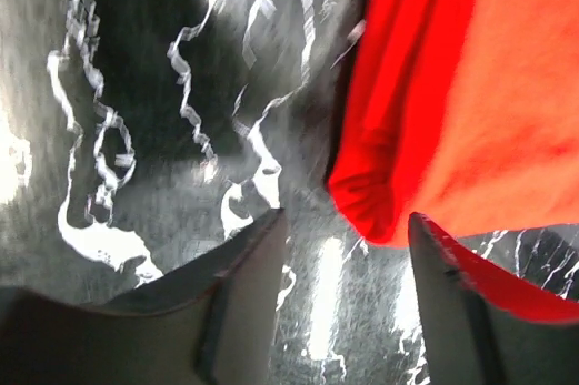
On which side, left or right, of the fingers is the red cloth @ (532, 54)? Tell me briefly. It's right for the red cloth @ (532, 54).
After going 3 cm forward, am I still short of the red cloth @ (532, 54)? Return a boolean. True
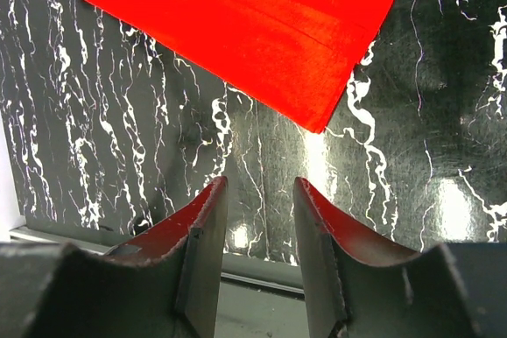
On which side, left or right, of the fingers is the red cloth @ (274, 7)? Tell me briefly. It's right for the red cloth.
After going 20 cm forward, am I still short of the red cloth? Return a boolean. True
